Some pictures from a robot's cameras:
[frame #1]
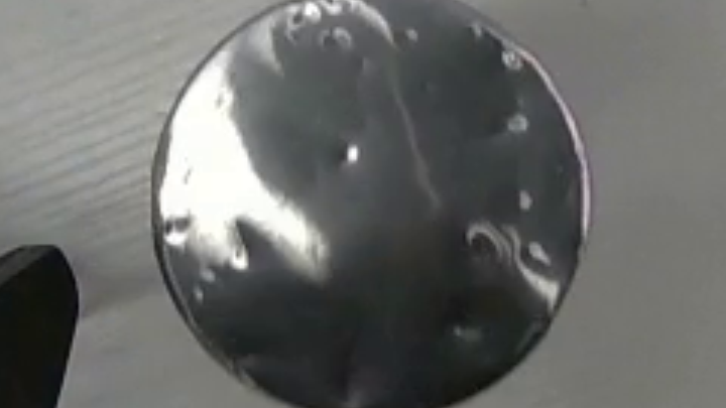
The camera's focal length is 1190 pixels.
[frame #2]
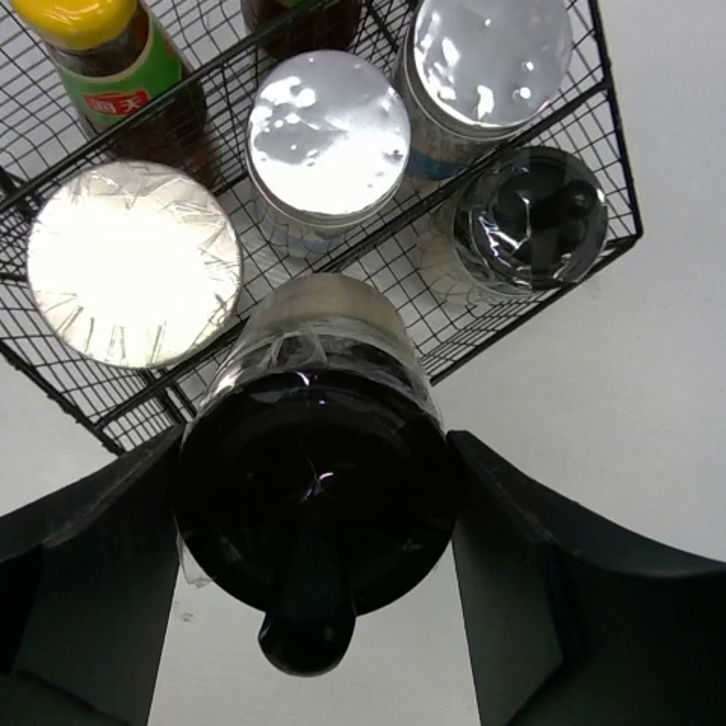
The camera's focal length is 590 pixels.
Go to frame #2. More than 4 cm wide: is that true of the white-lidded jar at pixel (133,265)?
Yes.

